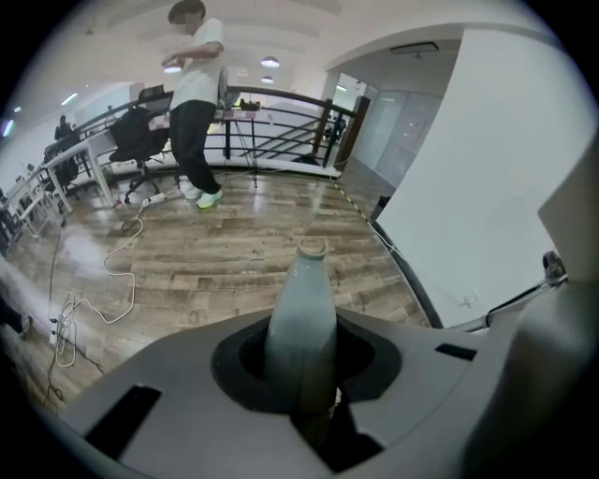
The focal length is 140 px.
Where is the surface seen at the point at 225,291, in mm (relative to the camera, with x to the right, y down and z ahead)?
(-415, 281, 675)

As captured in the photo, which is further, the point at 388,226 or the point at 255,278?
the point at 388,226

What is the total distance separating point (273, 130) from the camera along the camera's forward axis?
238.5 cm

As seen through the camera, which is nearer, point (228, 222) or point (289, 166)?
point (228, 222)

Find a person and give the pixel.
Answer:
(192,102)

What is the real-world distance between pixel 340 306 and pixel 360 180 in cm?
243.4

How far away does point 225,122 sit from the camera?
48.58 inches

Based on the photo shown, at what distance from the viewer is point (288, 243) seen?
1.003 metres

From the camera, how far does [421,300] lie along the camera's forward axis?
858 mm

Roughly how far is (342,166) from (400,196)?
1.270 meters

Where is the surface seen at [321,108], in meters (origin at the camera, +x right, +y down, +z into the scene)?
(0.367, -2.575, 2.172)

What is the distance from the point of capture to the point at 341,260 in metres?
1.007

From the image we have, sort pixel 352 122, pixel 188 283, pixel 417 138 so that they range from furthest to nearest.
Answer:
pixel 417 138
pixel 352 122
pixel 188 283

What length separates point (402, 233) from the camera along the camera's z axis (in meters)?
1.070

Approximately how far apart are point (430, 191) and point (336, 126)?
1468 millimetres

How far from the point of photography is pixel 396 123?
2493 millimetres

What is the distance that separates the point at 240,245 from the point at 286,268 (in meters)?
0.351

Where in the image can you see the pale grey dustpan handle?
(304, 300)

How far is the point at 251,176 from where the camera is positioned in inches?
62.05
